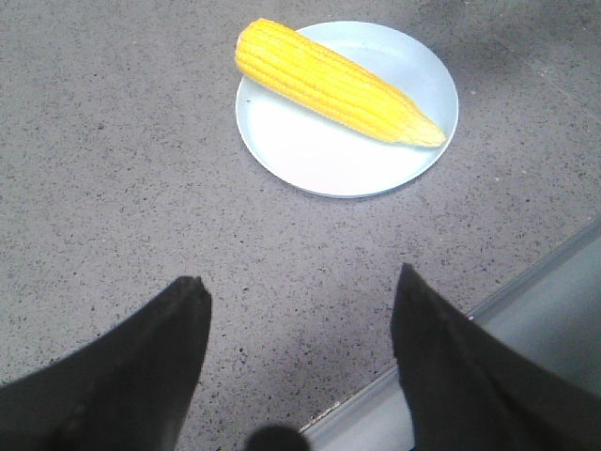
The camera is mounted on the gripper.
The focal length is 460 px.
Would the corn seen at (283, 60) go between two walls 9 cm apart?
yes
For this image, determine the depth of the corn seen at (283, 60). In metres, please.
Somewhere near 0.358 m.
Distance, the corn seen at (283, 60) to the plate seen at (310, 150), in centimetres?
I get 7.3 cm.
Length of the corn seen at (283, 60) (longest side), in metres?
Probably 0.179 m.
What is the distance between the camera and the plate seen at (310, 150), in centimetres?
Depth: 37.7 cm.
